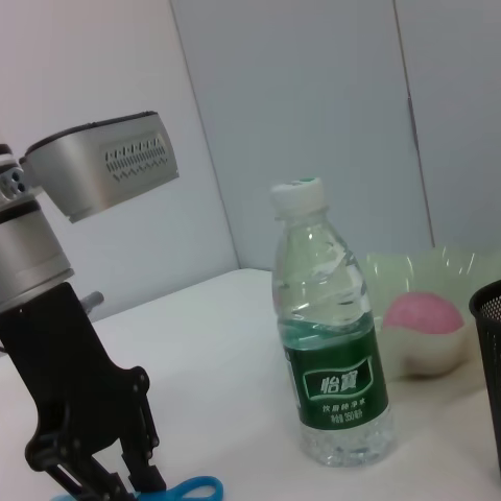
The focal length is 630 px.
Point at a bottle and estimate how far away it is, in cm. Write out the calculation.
Location: (320, 300)
Edges: (297, 181), (353, 465)
Span in the image = sqrt((353 - 297)^2 + (465 - 181)^2) = 289 px
Physical span: about 17.8 cm
Depth = focal length * physical span / span in the image = 630 * 17.8 / 289 = 38.8 cm
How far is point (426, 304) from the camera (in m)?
0.475
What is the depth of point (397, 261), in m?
0.633
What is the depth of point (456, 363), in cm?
47.9
